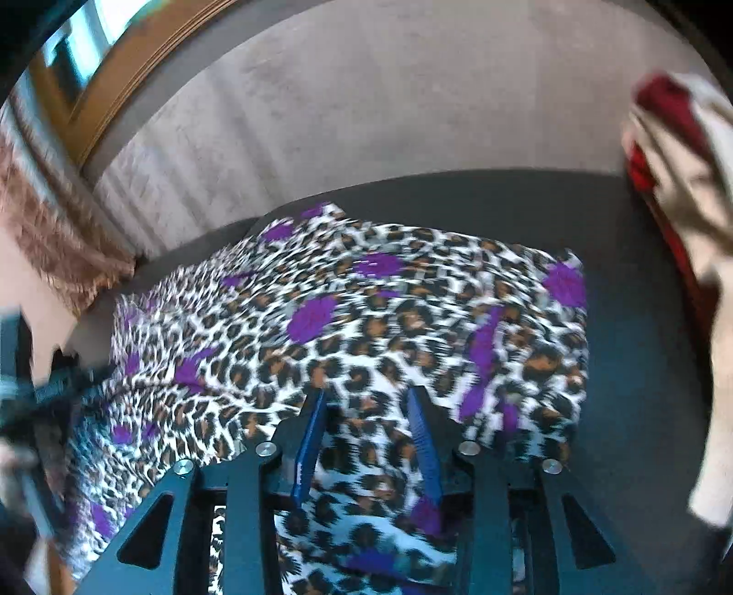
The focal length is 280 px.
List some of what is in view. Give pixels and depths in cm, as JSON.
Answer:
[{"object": "wall", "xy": [366, 114], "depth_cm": 27.0}]

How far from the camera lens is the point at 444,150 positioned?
28.4cm

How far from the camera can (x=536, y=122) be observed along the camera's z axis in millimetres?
215

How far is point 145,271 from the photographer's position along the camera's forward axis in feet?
1.596

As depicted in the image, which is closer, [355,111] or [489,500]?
[489,500]

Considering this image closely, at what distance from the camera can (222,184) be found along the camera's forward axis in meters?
0.381

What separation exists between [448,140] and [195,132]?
1.201ft

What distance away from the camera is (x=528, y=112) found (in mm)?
209

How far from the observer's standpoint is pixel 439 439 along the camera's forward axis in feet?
0.269

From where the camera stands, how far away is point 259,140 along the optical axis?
31.8 cm

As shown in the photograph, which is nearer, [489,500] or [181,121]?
[489,500]

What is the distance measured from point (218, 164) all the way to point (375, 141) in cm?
25.0

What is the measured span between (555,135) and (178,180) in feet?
1.872

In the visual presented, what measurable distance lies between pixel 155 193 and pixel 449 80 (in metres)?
0.529

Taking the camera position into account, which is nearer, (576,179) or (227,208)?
(576,179)

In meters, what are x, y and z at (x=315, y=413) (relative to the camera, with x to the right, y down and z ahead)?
(-0.018, 0.037, 0.101)

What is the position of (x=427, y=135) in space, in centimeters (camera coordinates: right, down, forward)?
(7.3, -21.2, 27.4)

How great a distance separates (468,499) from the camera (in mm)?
61
